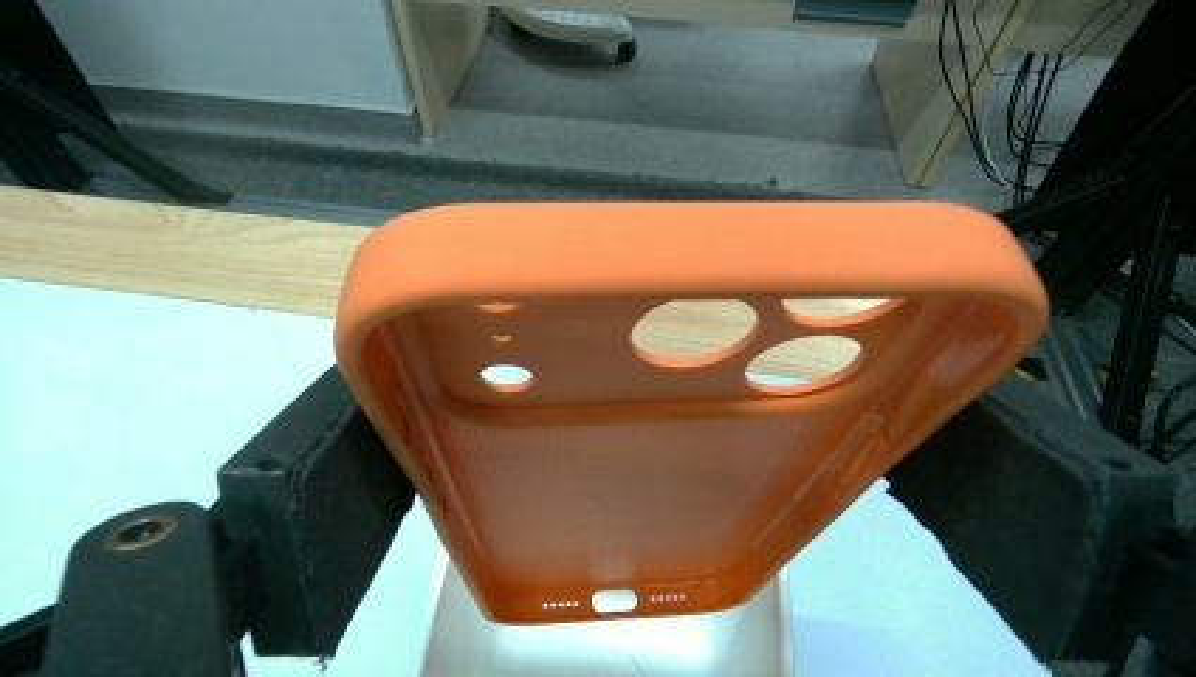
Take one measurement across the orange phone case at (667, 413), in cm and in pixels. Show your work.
Actual span: about 6.8 cm
Edges: (368, 413), (954, 413)
Span in pixels = 954 - 368 = 586 px
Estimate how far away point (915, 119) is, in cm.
137.6
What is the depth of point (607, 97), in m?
1.61
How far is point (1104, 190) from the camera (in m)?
0.94
